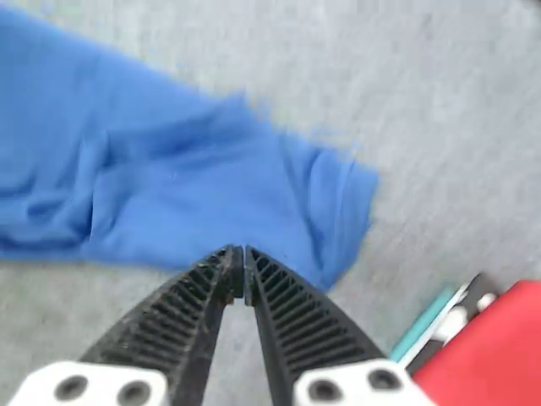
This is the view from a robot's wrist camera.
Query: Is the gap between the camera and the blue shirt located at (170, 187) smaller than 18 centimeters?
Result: No.
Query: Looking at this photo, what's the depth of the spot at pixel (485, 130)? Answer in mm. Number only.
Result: 261
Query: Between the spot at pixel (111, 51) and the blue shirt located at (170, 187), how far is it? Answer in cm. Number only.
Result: 9.0
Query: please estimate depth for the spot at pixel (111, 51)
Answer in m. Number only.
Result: 0.234
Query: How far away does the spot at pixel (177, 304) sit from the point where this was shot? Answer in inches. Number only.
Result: 4.0
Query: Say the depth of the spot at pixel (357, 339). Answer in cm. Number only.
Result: 8.9
